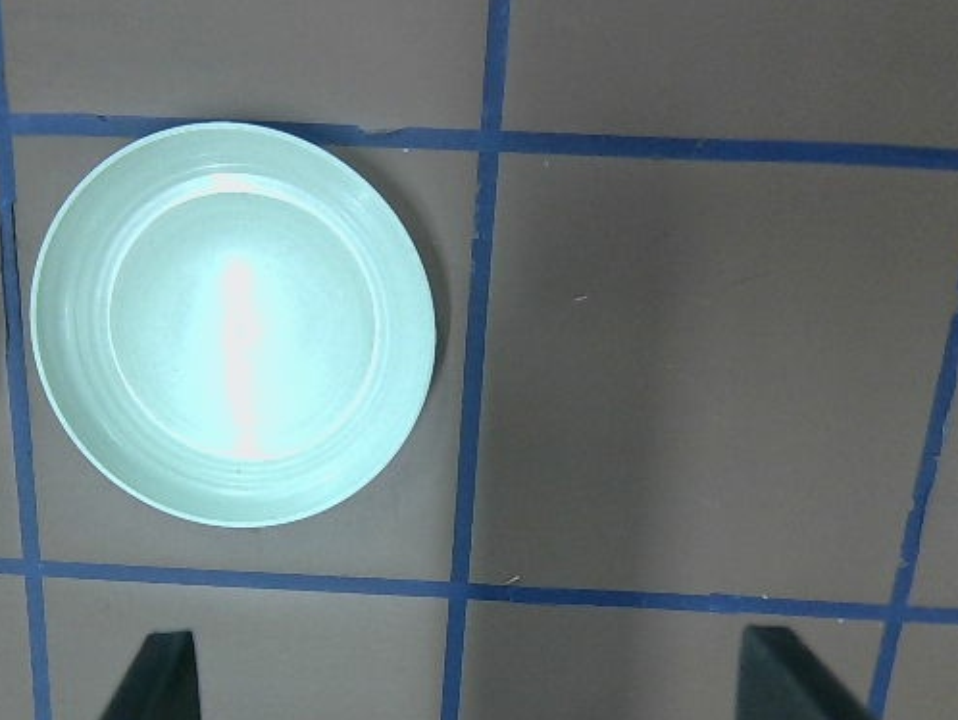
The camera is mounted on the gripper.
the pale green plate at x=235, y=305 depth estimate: 45.0 centimetres
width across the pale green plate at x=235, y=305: 19.6 centimetres
